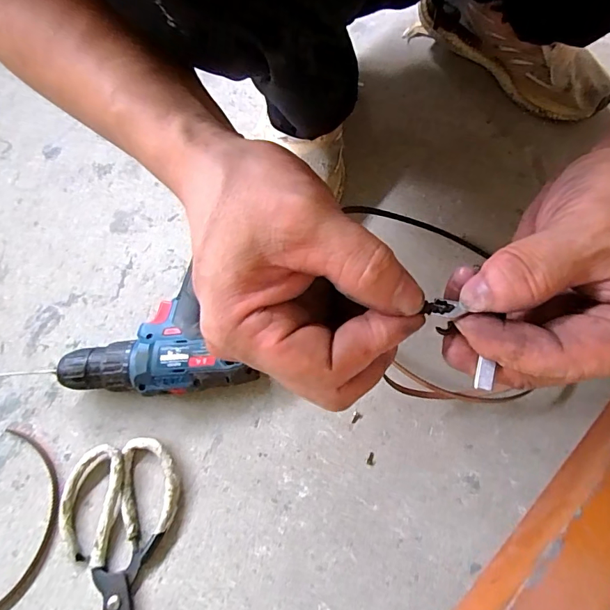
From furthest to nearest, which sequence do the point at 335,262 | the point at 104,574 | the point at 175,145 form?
the point at 104,574
the point at 175,145
the point at 335,262

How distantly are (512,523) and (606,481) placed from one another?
18.7 cm

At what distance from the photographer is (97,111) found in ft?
0.784

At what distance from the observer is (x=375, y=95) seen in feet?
1.881

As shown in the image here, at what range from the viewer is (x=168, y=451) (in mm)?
434

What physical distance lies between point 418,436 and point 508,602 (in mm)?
201

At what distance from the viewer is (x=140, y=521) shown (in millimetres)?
419

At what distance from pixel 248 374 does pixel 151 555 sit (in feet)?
0.531

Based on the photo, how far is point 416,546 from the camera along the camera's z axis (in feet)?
1.282

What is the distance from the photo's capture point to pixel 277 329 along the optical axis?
17.4 cm

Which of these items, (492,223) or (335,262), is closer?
(335,262)

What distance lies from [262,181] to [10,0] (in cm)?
19.6

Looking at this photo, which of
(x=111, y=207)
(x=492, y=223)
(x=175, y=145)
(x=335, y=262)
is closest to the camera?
(x=335, y=262)

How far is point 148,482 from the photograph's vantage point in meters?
0.431

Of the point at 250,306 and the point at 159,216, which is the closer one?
the point at 250,306

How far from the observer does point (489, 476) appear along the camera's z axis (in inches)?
15.82

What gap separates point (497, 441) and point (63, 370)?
40.5cm

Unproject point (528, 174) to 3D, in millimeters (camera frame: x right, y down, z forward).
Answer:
(277, -164, 497)

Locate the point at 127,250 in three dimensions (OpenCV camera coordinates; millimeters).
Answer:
(-199, -68, 512)

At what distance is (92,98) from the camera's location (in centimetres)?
23.6

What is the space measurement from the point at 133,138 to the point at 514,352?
204 mm

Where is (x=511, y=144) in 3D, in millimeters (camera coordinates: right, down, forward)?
(267, -209, 514)
